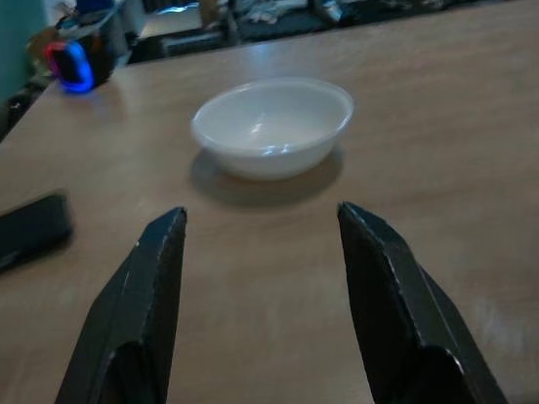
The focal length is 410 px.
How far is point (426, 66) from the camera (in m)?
0.530
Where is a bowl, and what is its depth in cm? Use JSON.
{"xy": [271, 126], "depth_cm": 42.1}
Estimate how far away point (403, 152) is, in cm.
37.1
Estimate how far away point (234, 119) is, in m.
0.419
